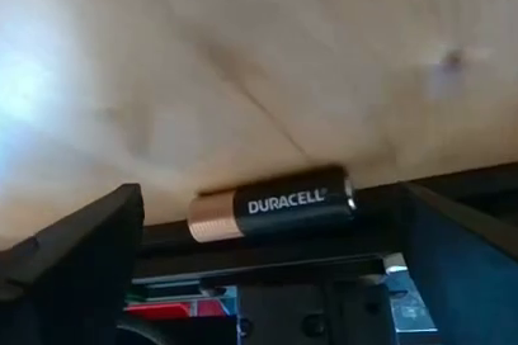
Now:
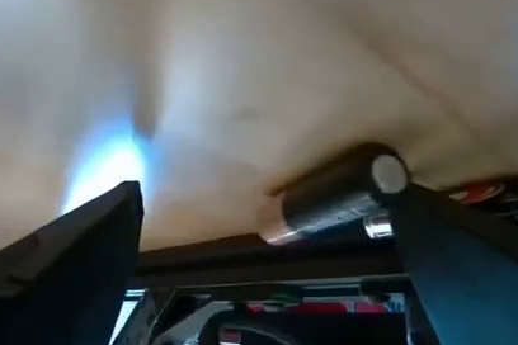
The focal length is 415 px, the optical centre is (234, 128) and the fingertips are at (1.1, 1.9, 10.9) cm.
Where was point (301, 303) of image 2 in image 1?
[143, 303]
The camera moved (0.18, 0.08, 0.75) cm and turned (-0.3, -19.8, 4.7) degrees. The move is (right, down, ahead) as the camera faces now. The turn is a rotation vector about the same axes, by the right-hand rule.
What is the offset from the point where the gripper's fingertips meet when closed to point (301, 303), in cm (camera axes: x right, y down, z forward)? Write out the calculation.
In image 1: (143, 303)
Lens distortion: small
Corrected for the turn = (143, 303) rotated by (0.3, 19.8, -4.7) degrees = (302, 300)
Parallax in y = 300 - 303 = -3 px, too small to triangulate
Depth by eye ≈ 16.3 cm
Right of the camera = (x - centre x) × depth / focal length = (301 - 234) × 16.3 / 415 = 2.6 cm
Down from the camera = (y - centre y) × depth / focal length = (303 - 128) × 16.3 / 415 = 6.9 cm
From the fingertips = (right, down, depth) - fingertips = (2.6, 6.9, 16.3) - (1.1, 1.9, 10.9) = (1.5, 5.0, 5.4) cm
Between the fingers? no
